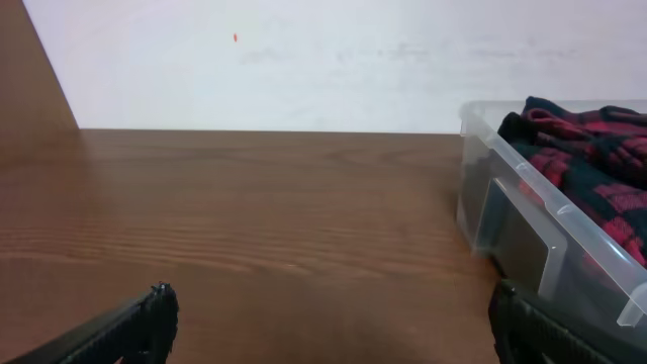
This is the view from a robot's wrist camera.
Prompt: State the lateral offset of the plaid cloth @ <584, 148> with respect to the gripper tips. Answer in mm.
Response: right 202

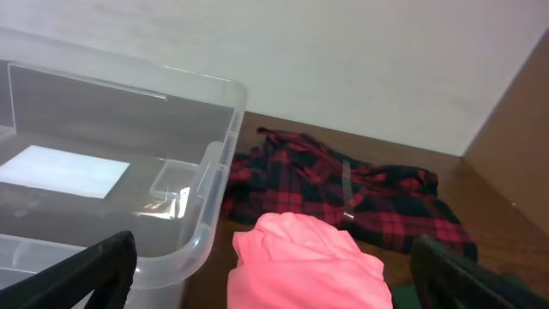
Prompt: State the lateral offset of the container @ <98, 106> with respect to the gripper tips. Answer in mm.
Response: left 226

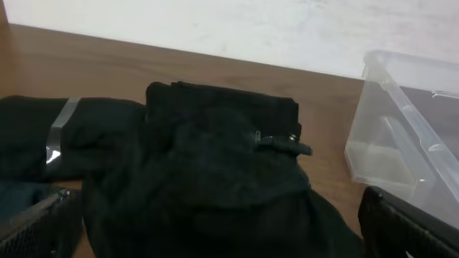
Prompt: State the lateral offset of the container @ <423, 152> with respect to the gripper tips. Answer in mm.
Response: right 151

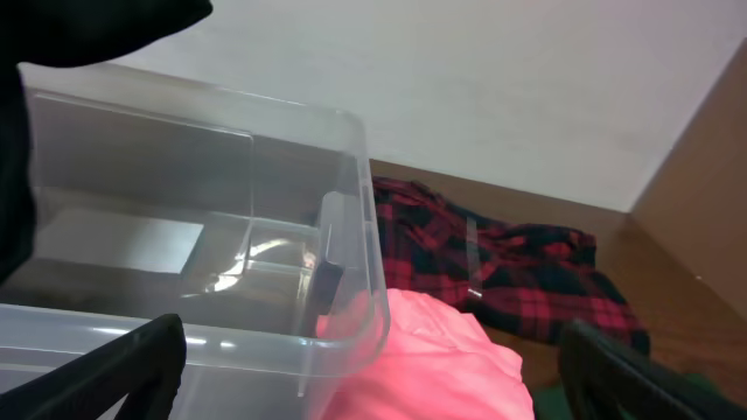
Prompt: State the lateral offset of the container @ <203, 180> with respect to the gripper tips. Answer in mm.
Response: left 168

